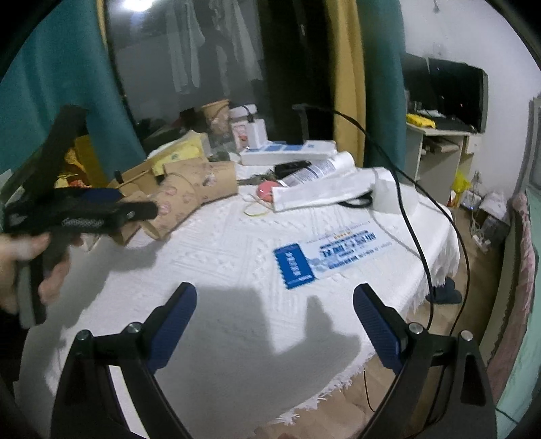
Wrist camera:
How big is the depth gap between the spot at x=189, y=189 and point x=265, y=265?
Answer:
0.072 m
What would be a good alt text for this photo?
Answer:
A cluttered table with a patterned cloth in a room with curtains, seen past the dark fingers of a gripper.
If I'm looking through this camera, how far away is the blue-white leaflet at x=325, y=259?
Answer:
0.184 m
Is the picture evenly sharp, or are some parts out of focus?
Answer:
The middle of the picture is fairly sharp, but the dark gripper parts close to the camera look blurry.
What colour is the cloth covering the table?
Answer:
The cloth covering the table is white.
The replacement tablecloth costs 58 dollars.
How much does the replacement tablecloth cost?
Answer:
The replacement tablecloth costs 58 dollars.
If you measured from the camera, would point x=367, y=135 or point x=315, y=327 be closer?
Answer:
point x=315, y=327
